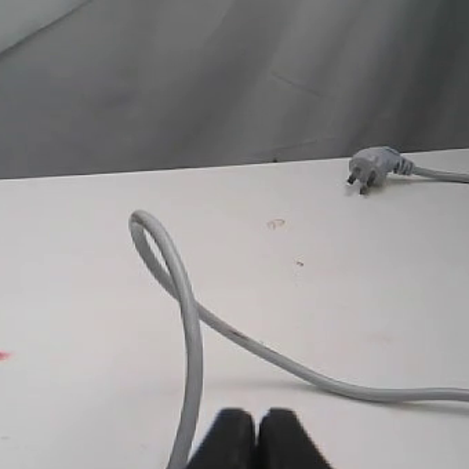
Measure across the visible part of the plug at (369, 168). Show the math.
True size ≈ 5.7 cm
Endpoints: (346, 179), (402, 154)
Size in the image = sqrt((402 - 346)^2 + (179 - 154)^2) = 61 px
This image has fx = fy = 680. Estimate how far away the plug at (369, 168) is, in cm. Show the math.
Distance from the camera = focal length * true size / size in the image = 680 * 5.7 / 61 = 63.5 cm
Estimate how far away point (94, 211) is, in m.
0.61
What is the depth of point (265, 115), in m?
0.96
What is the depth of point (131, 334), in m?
0.46
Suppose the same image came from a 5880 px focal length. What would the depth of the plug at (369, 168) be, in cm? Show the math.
Distance from the camera = focal length * true size / size in the image = 5880 * 5.7 / 61 = 549.4 cm
